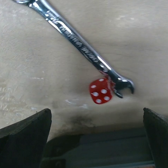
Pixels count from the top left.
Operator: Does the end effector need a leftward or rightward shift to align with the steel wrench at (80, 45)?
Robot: left
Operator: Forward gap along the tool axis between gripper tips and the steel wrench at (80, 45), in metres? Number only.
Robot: 0.03
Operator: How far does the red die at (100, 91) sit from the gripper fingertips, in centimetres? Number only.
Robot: 3
